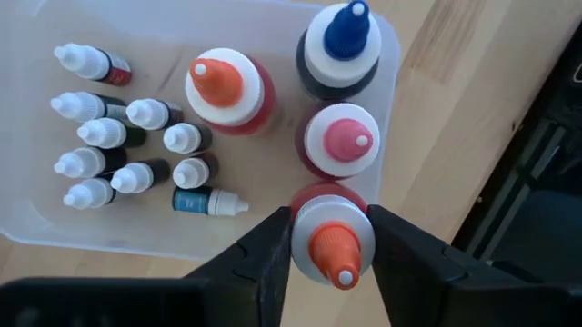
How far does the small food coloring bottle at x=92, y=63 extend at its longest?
about 4.5cm
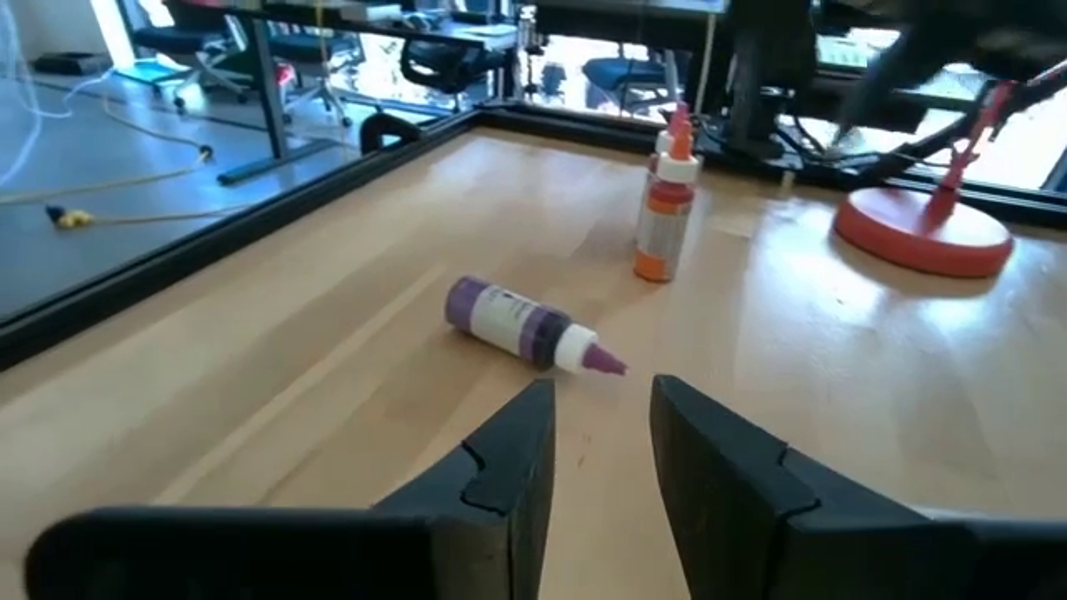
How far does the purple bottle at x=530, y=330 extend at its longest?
about 11.8cm
